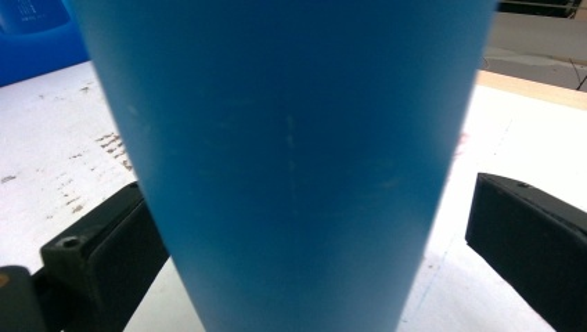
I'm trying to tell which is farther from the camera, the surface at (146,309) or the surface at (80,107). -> The more distant is the surface at (80,107).
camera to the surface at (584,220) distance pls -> Approximately 0.067 m.
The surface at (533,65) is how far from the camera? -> Roughly 1.518 m.
